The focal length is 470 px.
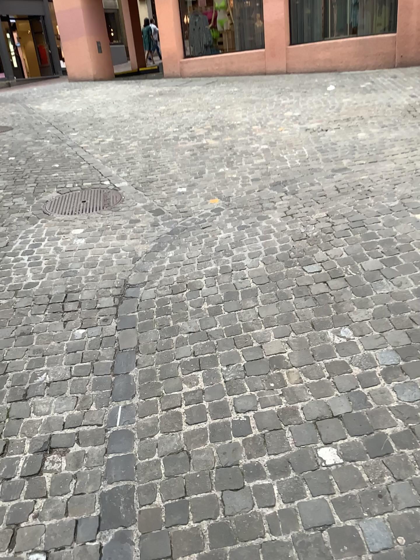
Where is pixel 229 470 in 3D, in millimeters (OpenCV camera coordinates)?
(74, 707, 1676)

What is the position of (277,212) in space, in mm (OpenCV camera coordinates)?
(526, -472, 3561)

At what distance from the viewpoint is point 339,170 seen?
14.2ft

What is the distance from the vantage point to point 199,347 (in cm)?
231

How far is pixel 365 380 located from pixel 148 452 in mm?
923

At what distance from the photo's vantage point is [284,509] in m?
1.51

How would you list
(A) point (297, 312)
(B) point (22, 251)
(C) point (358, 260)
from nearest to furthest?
1. (A) point (297, 312)
2. (C) point (358, 260)
3. (B) point (22, 251)

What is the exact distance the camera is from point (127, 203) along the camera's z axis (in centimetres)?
420

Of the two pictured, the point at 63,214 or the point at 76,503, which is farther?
the point at 63,214

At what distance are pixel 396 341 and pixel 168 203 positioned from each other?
2502 millimetres

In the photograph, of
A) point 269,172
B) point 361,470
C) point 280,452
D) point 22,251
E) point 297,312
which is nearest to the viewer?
point 361,470

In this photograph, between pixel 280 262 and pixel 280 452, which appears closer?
pixel 280 452

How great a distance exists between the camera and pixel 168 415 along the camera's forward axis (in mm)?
1950

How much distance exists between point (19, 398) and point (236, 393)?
99 cm

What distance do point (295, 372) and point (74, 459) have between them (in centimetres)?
98

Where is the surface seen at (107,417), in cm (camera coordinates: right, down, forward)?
(-43, 61, 199)

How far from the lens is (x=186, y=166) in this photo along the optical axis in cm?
496

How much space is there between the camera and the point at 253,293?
262 cm

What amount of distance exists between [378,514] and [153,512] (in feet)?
2.40

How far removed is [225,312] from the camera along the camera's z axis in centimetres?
251

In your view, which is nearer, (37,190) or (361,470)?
(361,470)

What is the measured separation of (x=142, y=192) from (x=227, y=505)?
3.30 meters

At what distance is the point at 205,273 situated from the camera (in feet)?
9.53
